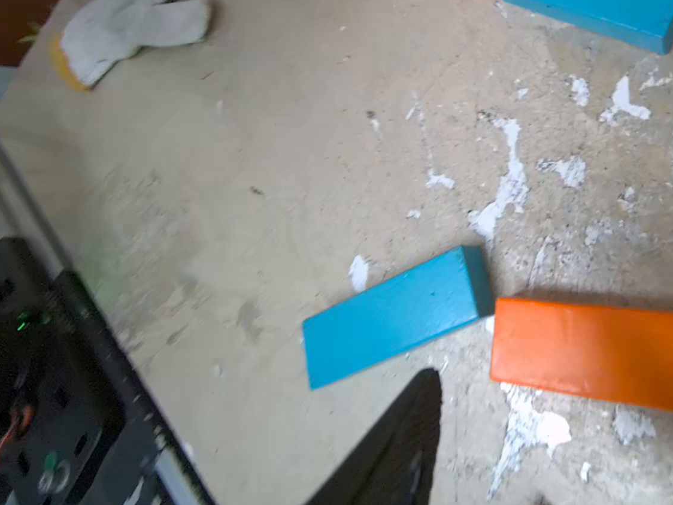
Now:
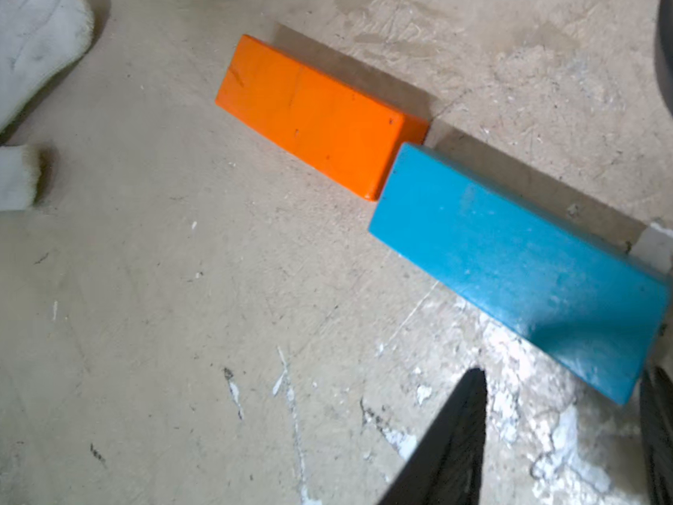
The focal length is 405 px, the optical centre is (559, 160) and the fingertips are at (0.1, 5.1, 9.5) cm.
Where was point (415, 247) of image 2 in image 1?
out of view
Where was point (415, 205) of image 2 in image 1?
out of view
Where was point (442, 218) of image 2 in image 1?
out of view
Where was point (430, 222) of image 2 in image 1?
out of view
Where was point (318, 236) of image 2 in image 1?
[444, 16]
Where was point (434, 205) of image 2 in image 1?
out of view
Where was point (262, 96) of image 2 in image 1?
out of view
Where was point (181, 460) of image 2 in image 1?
[330, 178]
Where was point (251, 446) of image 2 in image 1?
[388, 154]
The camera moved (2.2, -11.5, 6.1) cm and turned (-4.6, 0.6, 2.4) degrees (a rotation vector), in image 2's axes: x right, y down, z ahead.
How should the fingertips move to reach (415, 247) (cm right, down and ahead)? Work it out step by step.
Match in image 1: out of view, so can't triangulate
Depth ≈ 12.0 cm
Right of the camera ≈ -4.3 cm
Down from the camera ≈ 2.4 cm
Offset = (right, down, depth) - fingertips = (-4.3, 2.4, 12.0) - (0.1, 5.1, 9.5) = (-4.4, -2.7, 2.5) cm
Between the fingers? no
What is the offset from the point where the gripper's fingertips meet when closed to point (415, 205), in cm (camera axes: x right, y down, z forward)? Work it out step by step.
Match in image 1: out of view, so can't triangulate
Depth ≈ 12.2 cm
Right of the camera ≈ -4.3 cm
Down from the camera ≈ 1.2 cm
Offset = (right, down, depth) - fingertips = (-4.3, 1.2, 12.2) - (0.1, 5.1, 9.5) = (-4.4, -3.9, 2.7) cm
Between the fingers? no
